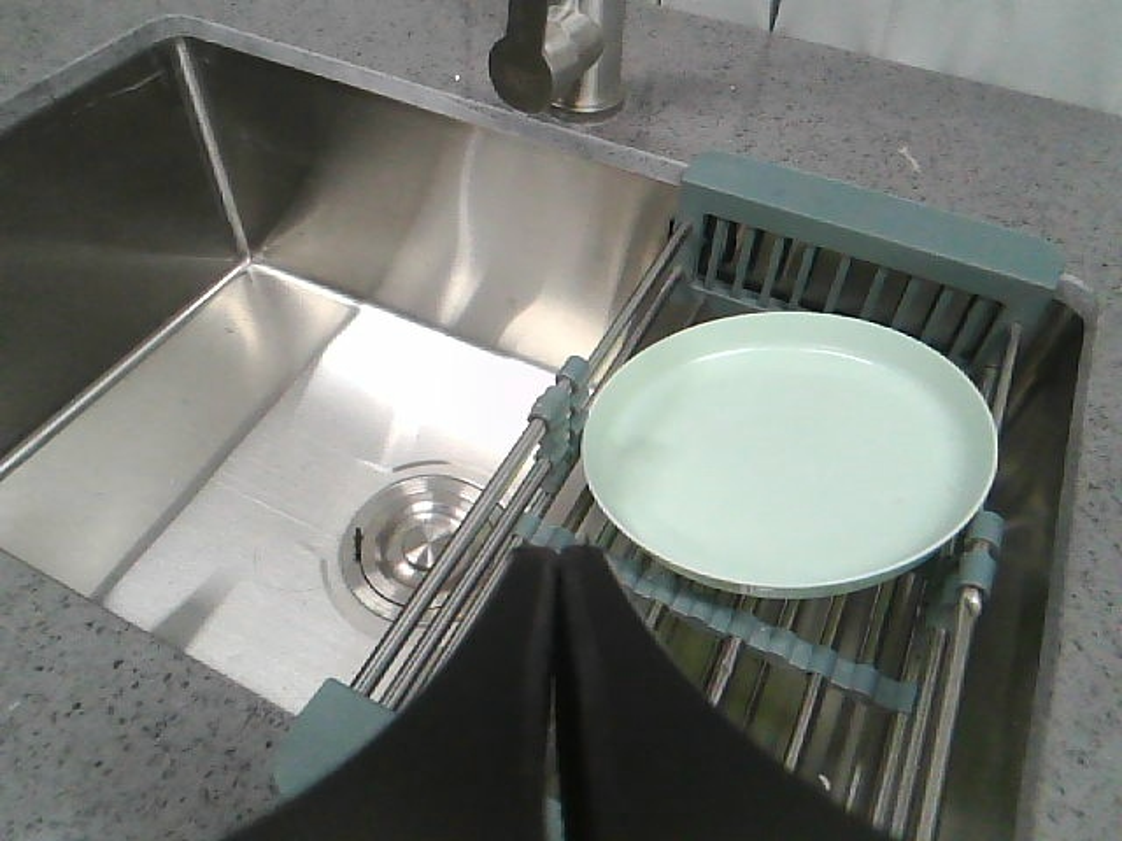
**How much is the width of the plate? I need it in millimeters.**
178 mm

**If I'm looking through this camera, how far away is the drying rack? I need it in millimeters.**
362 mm

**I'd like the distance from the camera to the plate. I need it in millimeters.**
417 mm

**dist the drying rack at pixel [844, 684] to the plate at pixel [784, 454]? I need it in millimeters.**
107 mm

